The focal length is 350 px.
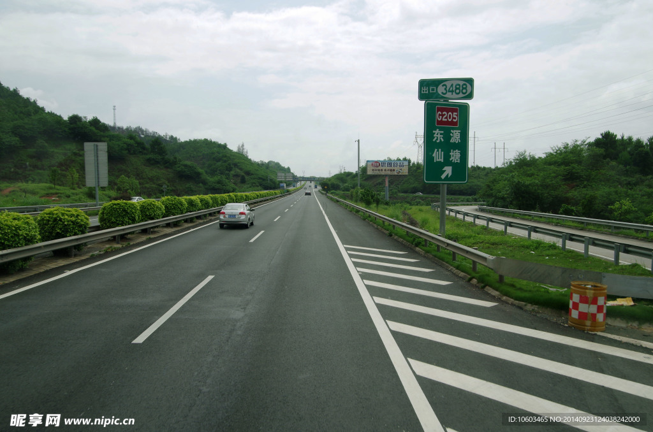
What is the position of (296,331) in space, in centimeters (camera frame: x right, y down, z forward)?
(-44, 167, 507)

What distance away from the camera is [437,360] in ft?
13.9

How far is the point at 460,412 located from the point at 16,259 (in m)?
9.46

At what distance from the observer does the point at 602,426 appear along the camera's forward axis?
3.06 m

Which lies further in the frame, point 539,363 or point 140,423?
point 539,363

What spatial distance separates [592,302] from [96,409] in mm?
6522

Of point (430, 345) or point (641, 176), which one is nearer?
point (430, 345)

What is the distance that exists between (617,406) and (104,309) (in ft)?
22.9

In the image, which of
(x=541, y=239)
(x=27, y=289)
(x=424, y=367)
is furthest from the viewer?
(x=541, y=239)

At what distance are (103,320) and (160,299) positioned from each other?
1.20 m

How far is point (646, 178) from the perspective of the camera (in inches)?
1598

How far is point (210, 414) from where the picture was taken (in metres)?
3.12

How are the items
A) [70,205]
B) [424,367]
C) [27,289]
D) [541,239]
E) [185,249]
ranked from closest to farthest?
[424,367]
[27,289]
[185,249]
[541,239]
[70,205]

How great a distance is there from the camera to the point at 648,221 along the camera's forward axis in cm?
2242

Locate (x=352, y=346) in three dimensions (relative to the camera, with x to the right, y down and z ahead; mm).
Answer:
(346, 1713, 4578)

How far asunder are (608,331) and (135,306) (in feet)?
25.1

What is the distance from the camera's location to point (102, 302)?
6238 millimetres

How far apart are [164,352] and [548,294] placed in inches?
257

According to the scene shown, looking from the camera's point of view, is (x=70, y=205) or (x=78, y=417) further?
(x=70, y=205)

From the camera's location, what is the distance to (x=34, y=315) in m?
5.53

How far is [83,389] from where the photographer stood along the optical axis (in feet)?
11.4

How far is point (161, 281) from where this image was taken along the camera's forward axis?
779 centimetres

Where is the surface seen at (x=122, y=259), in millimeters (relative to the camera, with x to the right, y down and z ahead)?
(-5922, 1251, 10180)
